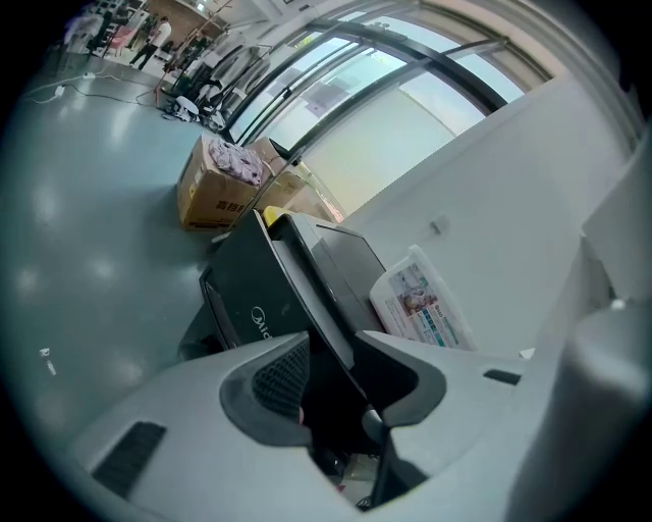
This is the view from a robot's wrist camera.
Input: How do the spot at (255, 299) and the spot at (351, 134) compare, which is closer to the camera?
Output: spot at (255, 299)
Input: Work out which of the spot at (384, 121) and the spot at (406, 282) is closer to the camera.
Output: spot at (406, 282)
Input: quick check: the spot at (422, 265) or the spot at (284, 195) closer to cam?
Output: spot at (422, 265)
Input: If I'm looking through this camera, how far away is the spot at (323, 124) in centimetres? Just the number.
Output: 122
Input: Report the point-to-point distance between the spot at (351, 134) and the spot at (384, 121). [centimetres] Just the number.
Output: 32
